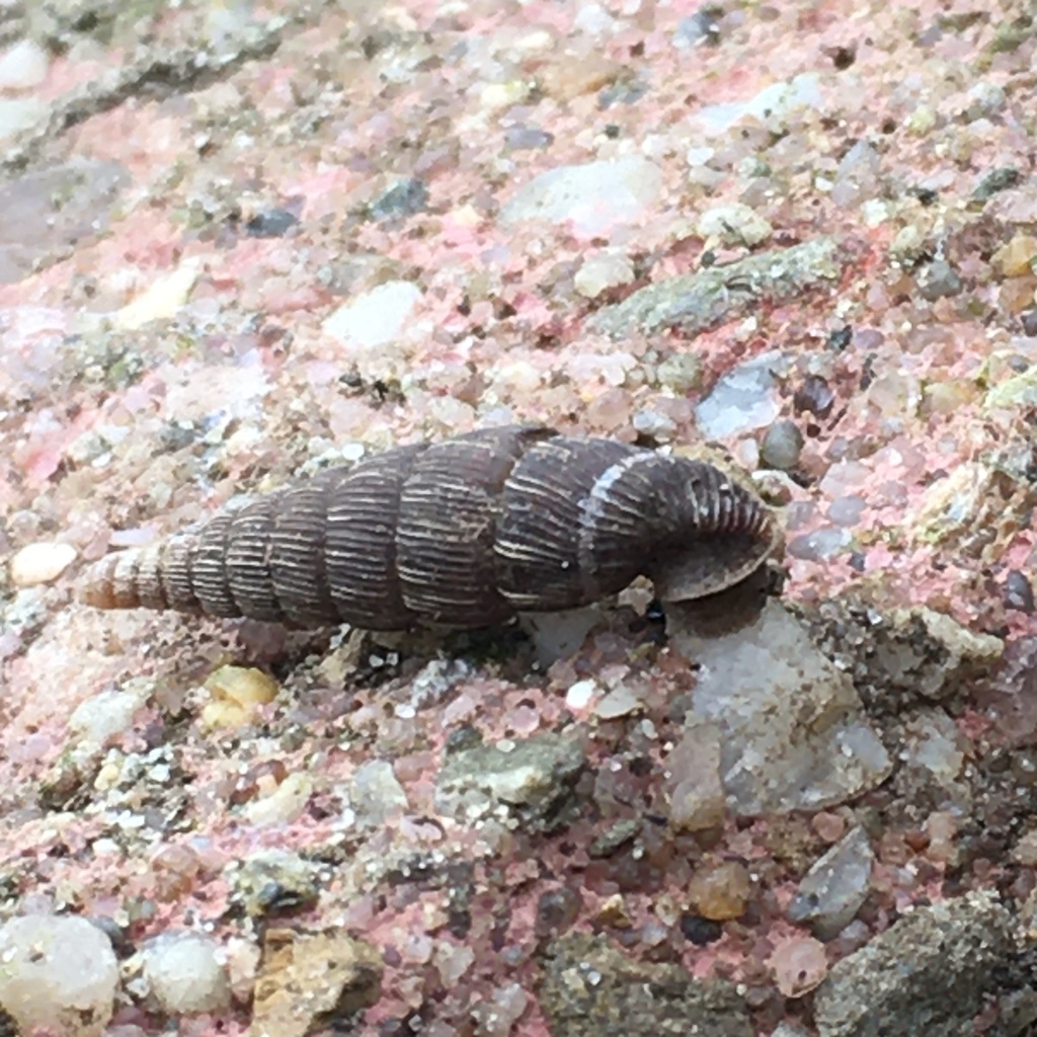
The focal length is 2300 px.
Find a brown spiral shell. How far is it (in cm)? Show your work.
Pixel: (458, 539)
Opposite edges: (84, 575), (764, 508)
Size in pixels = √((764 − 84)² + (575 − 508)²) = 683 px
Actual size ≈ 1.2 cm
Depth = focal length × actual size ÷ size in pixels = 2300 × 1.2 ÷ 683 = 4.0 cm
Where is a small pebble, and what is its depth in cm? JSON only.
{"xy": [185, 974], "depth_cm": 3.7}
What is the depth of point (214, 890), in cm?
3.8
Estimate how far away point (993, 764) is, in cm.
3.8
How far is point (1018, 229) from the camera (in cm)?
4.5
